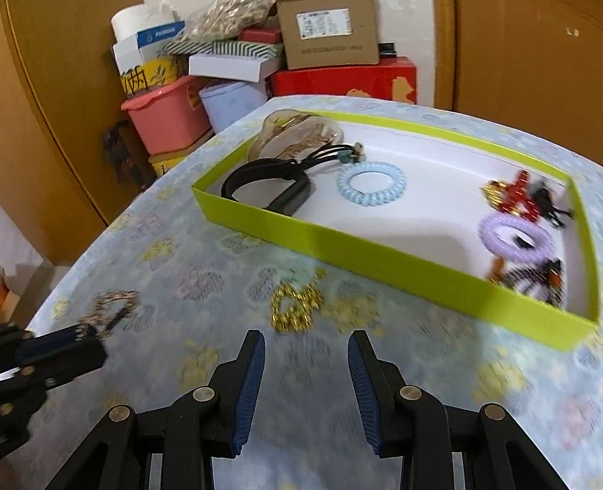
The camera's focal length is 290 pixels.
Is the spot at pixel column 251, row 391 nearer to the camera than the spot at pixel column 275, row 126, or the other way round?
spot at pixel column 251, row 391
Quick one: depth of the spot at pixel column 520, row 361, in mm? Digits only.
108
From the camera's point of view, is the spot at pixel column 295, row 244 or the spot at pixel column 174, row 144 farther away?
spot at pixel column 174, row 144
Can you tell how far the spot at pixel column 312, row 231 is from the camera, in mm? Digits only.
157
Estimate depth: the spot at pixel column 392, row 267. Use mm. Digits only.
141
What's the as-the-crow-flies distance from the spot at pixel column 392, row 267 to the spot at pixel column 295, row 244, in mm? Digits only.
63
